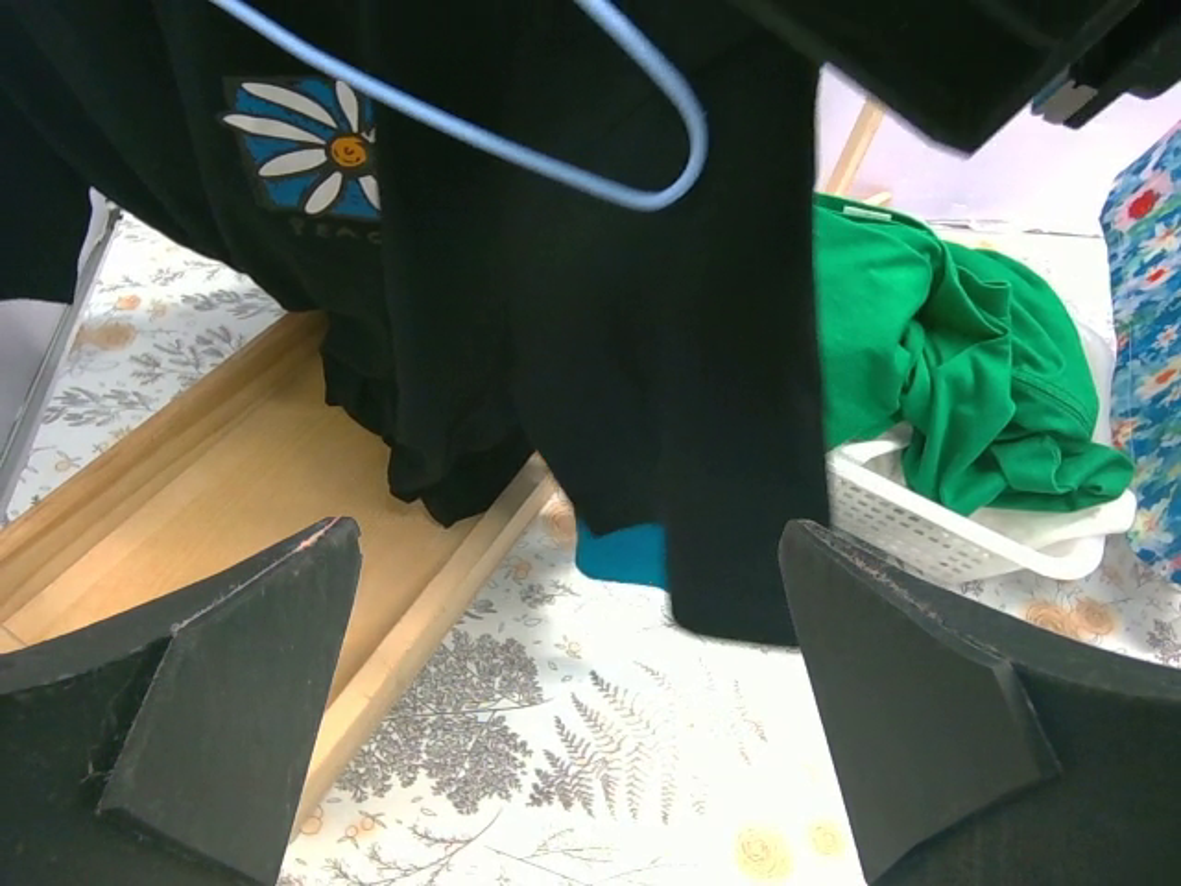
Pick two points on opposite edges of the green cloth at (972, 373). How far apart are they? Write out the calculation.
Physical span ≈ 16.3 cm
Opposite edges: (968, 248), (978, 506)
Span in the image = √((978 − 968)² + (506 − 248)²) = 258 px
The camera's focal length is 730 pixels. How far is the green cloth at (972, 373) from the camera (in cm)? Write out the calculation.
Distance from the camera = focal length × physical span / span in the image = 730 × 16.3 / 258 = 46.1 cm
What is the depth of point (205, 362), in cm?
56.7
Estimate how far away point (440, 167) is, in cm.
25.2
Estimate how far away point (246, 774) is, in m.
0.101
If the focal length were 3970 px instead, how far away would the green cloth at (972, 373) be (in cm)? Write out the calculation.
Distance from the camera = focal length × physical span / span in the image = 3970 × 16.3 / 258 = 250.8 cm
